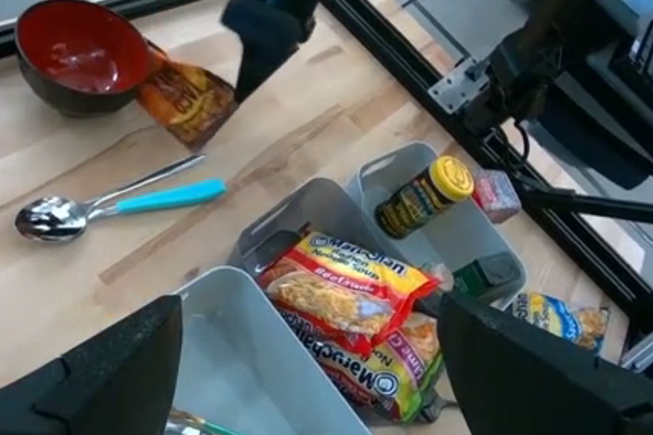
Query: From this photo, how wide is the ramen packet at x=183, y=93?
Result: Close to 8.3 centimeters.
